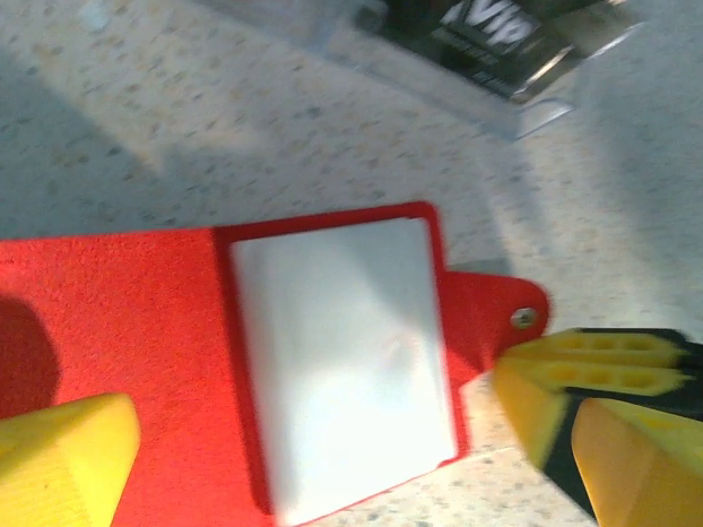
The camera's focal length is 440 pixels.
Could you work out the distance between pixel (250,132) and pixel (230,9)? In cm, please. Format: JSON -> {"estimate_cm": 4.2}
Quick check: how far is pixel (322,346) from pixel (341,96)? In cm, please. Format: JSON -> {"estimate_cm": 9.2}
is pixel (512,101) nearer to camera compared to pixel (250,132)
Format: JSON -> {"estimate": false}
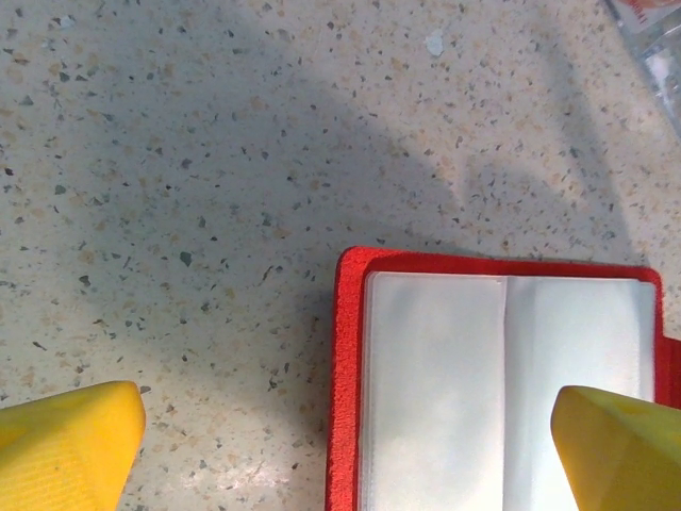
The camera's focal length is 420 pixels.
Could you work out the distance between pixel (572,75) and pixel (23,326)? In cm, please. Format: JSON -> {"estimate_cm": 21.5}
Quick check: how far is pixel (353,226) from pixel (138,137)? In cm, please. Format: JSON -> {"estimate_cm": 7.2}
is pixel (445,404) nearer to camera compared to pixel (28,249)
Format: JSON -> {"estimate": false}
